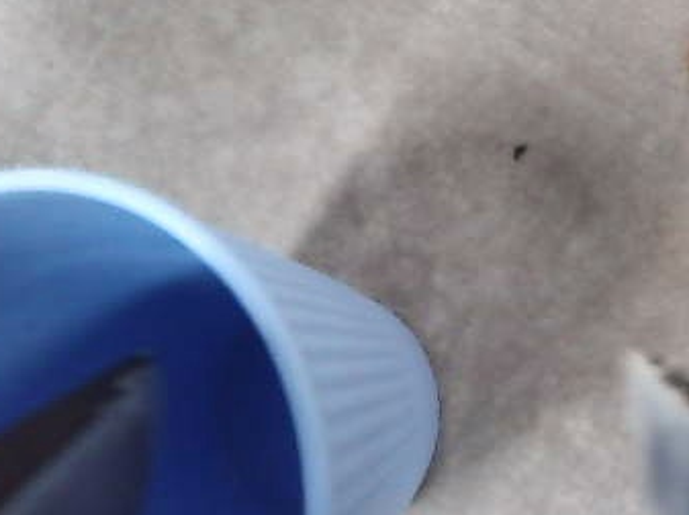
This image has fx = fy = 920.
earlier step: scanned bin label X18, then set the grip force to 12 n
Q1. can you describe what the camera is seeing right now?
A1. a blue cup-like container with a ribbed outside takes up the lower left, with its open top facing the camera. it's on a mottled grey-beige surface with a shadow stretching off to the right and a small dark speck in it. blurry gripper tips show at the bottom left and right edges.

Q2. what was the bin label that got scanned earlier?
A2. the bin label scanned earlier was X18.

Q3. Report the depth value at the surface at <50, 301>. I need it in centimetres. Round it. Answer in a sentence.
A3. Looking through the camera, the surface at <50, 301> is about 16 centimeters away.

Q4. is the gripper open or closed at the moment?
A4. it's open

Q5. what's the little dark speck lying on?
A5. it's on the grey-beige surface, in the shadowed area beside the blue container.

Q6. Is the cup at <52, 330> located more distant from the camera compared to the surface at <583, 334>?
A6. No.

